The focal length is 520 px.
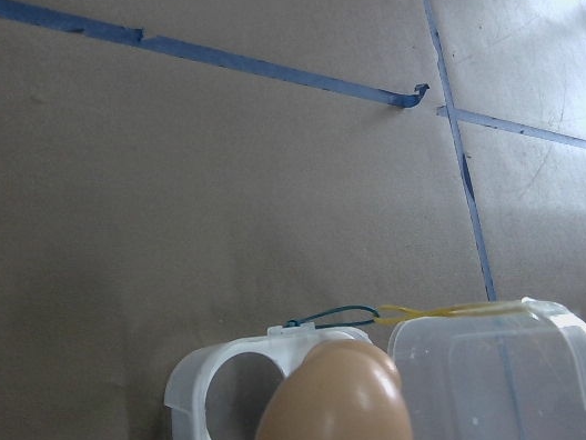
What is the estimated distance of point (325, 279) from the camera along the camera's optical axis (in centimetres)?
30.3

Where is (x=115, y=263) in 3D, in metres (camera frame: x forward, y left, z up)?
(0.230, 0.079, -0.020)

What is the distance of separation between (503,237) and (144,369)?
324mm

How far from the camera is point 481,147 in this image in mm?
449

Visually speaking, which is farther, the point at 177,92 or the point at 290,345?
the point at 177,92

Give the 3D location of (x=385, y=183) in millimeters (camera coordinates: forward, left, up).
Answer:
(358, -64, 25)

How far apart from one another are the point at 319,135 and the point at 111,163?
138 millimetres

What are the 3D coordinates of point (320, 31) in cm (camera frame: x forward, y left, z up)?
(35.6, -1.9, 13.0)

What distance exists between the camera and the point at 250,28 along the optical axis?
31.6 cm

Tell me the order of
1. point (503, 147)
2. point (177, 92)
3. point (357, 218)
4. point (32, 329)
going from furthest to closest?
point (503, 147)
point (357, 218)
point (177, 92)
point (32, 329)

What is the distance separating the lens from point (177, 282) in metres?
0.245

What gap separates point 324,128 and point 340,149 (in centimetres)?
1.7

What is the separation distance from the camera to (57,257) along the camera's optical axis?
215mm

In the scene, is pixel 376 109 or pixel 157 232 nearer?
pixel 157 232

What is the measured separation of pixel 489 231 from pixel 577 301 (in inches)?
5.58

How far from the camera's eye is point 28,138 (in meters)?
0.220

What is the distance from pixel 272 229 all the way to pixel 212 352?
0.089m

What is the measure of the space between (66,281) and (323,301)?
0.463ft

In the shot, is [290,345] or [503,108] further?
[503,108]

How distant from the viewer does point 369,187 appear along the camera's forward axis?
1.137ft

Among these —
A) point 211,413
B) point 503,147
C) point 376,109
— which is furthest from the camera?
point 503,147

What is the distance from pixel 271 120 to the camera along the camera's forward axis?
308 millimetres

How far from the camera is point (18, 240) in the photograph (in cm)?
20.8
